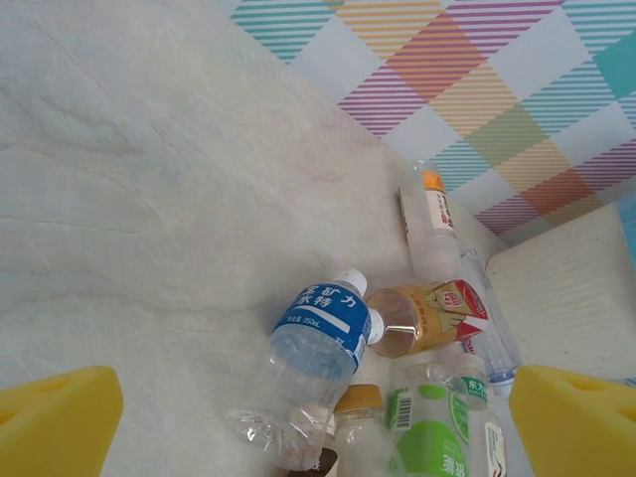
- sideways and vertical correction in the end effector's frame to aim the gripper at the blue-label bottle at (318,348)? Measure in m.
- 0.004 m to the right; 0.107 m down
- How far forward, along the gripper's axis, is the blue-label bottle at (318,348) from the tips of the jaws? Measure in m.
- 0.135 m
